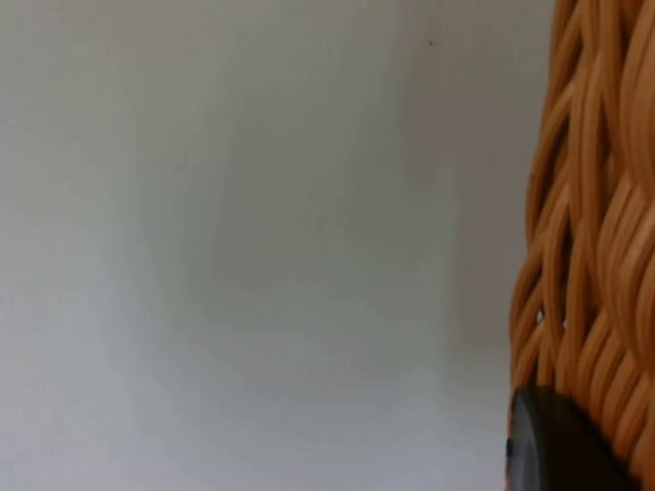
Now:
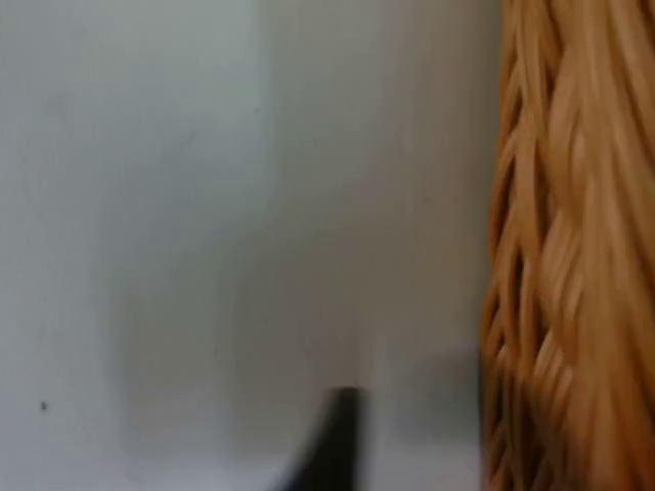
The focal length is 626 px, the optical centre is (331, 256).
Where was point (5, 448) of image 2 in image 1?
[523, 112]
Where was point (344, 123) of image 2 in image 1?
out of view
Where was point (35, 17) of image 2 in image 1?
out of view
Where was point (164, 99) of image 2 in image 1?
out of view
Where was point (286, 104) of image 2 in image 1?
out of view
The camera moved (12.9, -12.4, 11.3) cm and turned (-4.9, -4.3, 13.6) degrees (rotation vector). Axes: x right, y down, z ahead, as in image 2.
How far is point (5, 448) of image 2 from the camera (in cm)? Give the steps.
Match in image 1: (523, 112)
Lens distortion: small
Without the rotation = (523, 112) rotated by (4.9, 4.3, -13.6) degrees = (533, 1)
Parallax in x = 533 - 5 = 528 px
Pixels from centre = 533 - 331 = 202 px
Depth = (focal length * move right - pixels from centre * move ahead) / parallax = (626 * 12.9 - 202 * 11.3) / 528 = (8075.4 - 2282.6) / 528 = 5792.8 / 528 = 11.0 cm
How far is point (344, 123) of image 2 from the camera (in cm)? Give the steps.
Match in image 1: out of view, so can't triangulate
Depth ≈ 12.3 cm
